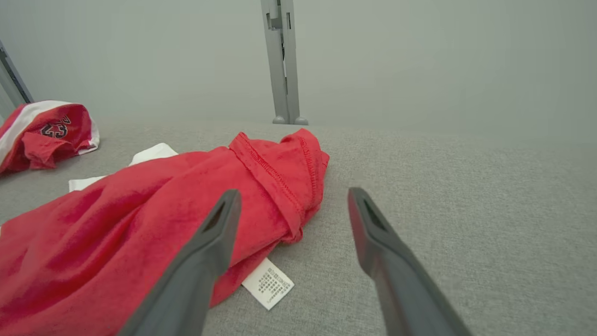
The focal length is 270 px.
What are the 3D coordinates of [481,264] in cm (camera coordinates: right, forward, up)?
(13.8, 20.6, -7.3)

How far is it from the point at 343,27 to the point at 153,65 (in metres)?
0.579

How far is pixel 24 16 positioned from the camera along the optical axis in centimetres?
81.0

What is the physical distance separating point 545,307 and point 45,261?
323 millimetres

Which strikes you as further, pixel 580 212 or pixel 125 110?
pixel 125 110

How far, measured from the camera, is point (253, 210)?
0.673 ft

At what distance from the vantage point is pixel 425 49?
2.070ft

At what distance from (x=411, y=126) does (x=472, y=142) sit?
370 millimetres

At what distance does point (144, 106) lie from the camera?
2.955 feet

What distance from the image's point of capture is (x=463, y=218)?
245 mm

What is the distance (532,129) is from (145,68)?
3.549 ft

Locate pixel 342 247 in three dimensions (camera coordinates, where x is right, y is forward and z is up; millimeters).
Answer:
(36, 224, -66)

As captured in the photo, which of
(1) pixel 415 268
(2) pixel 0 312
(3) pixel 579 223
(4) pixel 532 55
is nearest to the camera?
(1) pixel 415 268

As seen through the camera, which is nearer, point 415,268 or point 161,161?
point 415,268

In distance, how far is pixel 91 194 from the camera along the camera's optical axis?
0.193 m

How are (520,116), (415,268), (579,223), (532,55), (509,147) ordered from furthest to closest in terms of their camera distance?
(520,116) → (532,55) → (509,147) → (579,223) → (415,268)

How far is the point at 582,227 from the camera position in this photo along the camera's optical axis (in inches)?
9.19

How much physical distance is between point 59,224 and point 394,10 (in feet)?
2.262

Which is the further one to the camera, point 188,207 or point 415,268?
point 188,207

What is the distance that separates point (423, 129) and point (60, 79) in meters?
1.229

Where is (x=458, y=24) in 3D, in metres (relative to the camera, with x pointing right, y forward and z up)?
(0.343, 0.591, 0.308)

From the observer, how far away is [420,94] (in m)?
0.688

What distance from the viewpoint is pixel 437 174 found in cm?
30.3
